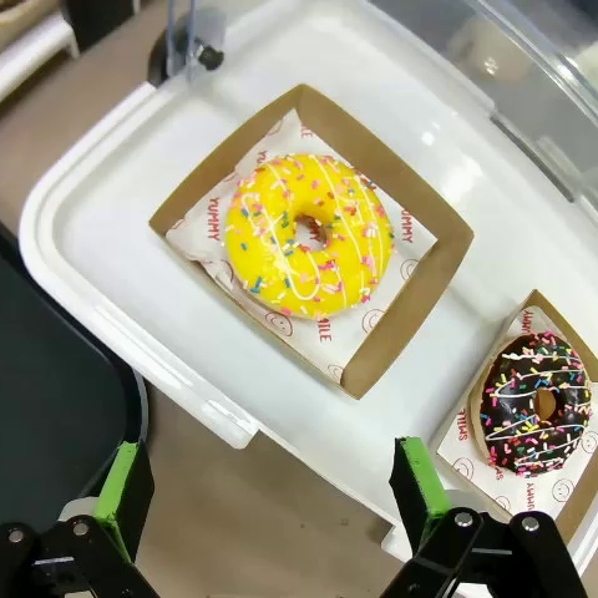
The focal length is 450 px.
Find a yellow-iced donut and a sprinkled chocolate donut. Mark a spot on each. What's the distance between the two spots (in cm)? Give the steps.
Yellow-iced donut: at (298, 280), depth: about 22.5 cm
Sprinkled chocolate donut: at (533, 408), depth: about 24.3 cm
Gap in the image plane: about 16.0 cm
Depth gap = 24.3 - 22.5 = 1.8 cm
Total distance = sqrt(gap in the image plane^2 + depth gap^2) = sqrt(16.0^2 + 1.8^2) = 16.1 cm
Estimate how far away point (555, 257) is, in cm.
31.6
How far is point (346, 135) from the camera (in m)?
0.26
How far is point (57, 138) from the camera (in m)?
0.24
